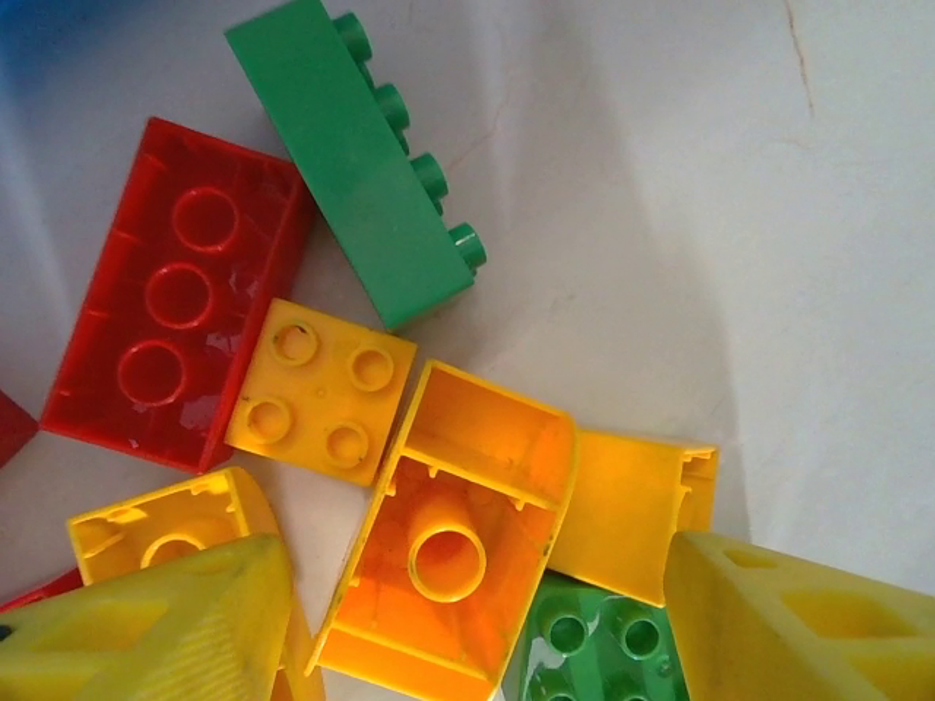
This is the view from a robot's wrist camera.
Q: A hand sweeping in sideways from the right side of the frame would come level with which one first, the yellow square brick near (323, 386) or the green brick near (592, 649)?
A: the green brick
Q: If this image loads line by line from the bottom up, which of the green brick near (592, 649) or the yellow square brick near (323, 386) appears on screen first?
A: the green brick
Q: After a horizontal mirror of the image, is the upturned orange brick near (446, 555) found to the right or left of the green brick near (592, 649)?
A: right
